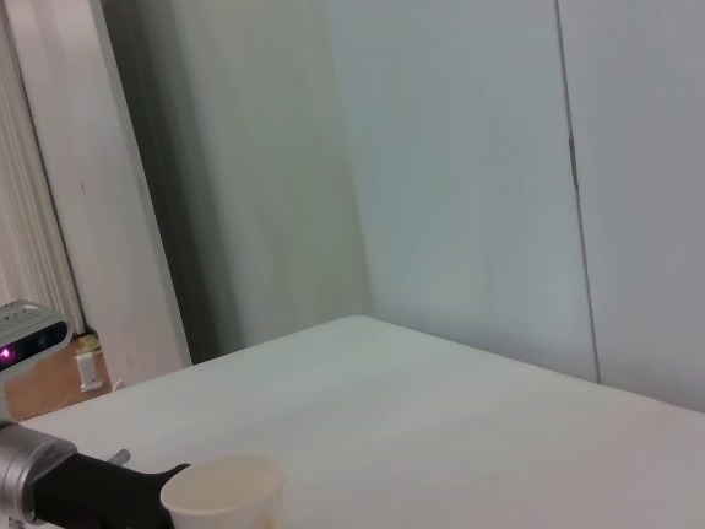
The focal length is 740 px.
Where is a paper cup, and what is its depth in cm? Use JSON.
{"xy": [227, 492], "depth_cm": 45.5}
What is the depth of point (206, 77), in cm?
182.0
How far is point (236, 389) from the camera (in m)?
0.843
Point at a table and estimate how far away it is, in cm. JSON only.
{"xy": [411, 394], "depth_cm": 75.0}
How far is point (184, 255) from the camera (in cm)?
229.1
